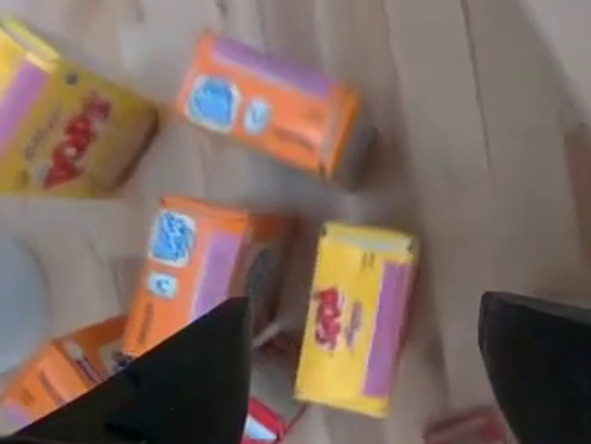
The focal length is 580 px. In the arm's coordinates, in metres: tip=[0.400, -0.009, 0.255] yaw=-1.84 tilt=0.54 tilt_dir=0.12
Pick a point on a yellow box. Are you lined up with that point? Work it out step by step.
Yellow box: at (356, 319)
Where the gripper would land: (409, 314)
Gap right in the picture ≈ -0.020 m
Gap up in the picture ≈ -0.002 m
Picture right, in the arm's axes = (cos(yaw), sin(yaw)) = (cos(-1.84), sin(-1.84)) = (-0.266, -0.964)
Picture up, in the arm's axes = (-sin(yaw), cos(yaw)) = (0.964, -0.266)
Move = gap right · picture right + gap up · picture up = -0.020 · (-0.266, -0.964) + (-0.002) · (0.964, -0.266) = (0.003, 0.020) m
New position = tip + move = (0.400, -0.009) + (0.003, 0.020) = (0.403, 0.011) m
Distance to move = √(0.003² + 0.020²) = 0.02022 m
Lined up (within 0.02 m)? 0.02022 ≥ 0.02, so no
